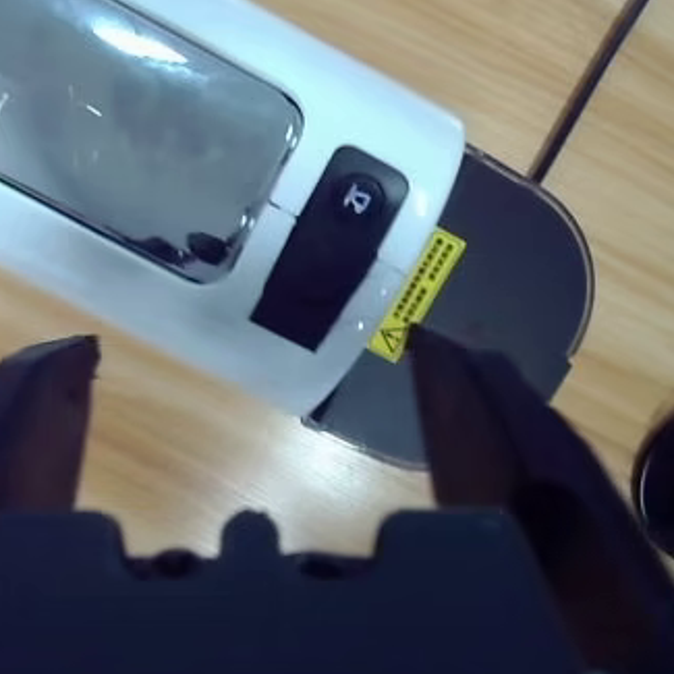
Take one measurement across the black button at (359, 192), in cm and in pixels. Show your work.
True size ≈ 1.2 cm
Edge pixels: (357, 174), (363, 225)
Size in the image = √((363 − 357)² + (225 − 174)²) = 51 px
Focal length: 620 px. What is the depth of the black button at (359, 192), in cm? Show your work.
Distance from the camera = focal length × true size / size in the image = 620 × 1.2 / 51 = 14.6 cm
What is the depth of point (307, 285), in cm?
14.9
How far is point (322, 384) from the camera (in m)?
0.163
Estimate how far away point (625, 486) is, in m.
0.384
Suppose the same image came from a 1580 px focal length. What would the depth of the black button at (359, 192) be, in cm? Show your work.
Distance from the camera = focal length × true size / size in the image = 1580 × 1.2 / 51 = 37.2 cm
